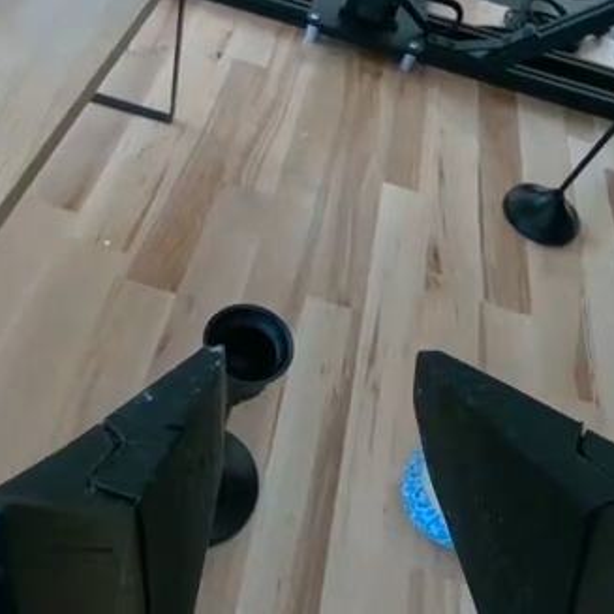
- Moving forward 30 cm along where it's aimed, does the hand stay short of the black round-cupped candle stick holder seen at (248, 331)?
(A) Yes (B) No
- B
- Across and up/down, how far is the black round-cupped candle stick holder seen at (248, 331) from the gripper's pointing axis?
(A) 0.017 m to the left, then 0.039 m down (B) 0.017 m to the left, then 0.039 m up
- A
